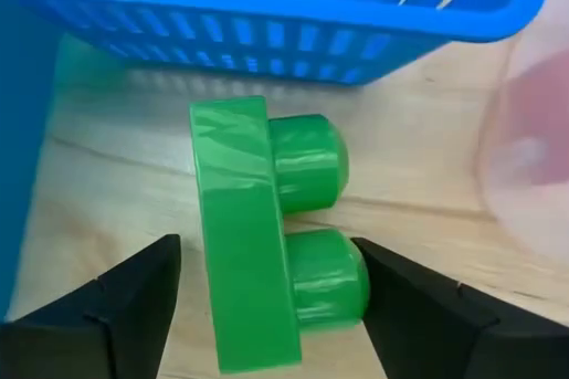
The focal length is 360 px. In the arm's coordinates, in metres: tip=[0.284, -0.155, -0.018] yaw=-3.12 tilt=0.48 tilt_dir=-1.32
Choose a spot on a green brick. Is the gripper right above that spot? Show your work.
Green brick: at (263, 243)
Spot straight below the gripper: (266, 249)
Offset right in the picture ≈ 0.000 m
Offset up in the picture ≈ 0.003 m
Picture right, in the arm's axes = (cos(yaw), sin(yaw)) = (cos(-3.12), sin(-3.12)) = (-1.000, -0.022)
Picture up, in the arm's axes = (-sin(yaw), cos(yaw)) = (0.022, -1.000)
Move = offset right · picture right + offset up · picture up = 0.000 · (-1.000, -0.022) + 0.003 · (0.022, -1.000) = (0.000, -0.003) m
Goal = tip + move = (0.284, -0.155) + (0.000, -0.003) = (0.284, -0.158) m
Length of the move = √(0.000² + (-0.003)²) = 0.003 m
Lined up (within 0.02 m)? 0.003 < 0.02, so yes
